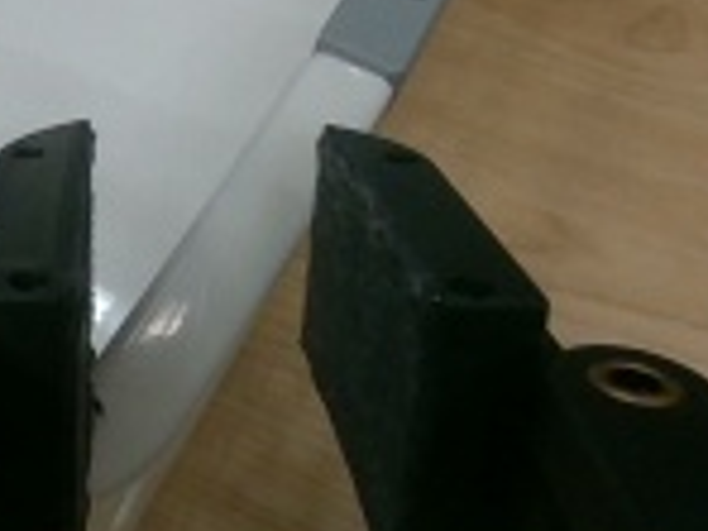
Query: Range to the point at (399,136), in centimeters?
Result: 21.8 cm.
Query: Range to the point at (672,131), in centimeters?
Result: 22.5 cm.
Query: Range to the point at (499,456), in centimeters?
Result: 8.3 cm.
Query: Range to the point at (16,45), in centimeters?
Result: 21.9 cm.
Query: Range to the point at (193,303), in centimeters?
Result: 10.9 cm.
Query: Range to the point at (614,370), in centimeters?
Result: 7.8 cm.
